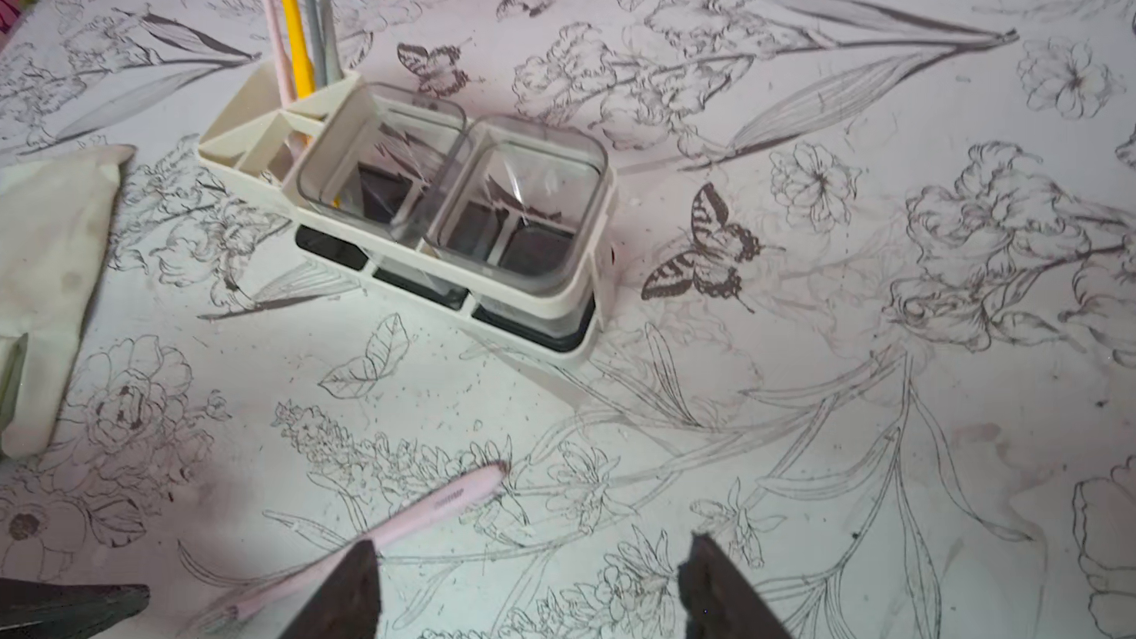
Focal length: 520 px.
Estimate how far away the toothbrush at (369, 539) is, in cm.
29.2
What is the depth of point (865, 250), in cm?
31.8
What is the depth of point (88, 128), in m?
0.49
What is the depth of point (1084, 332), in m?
0.28
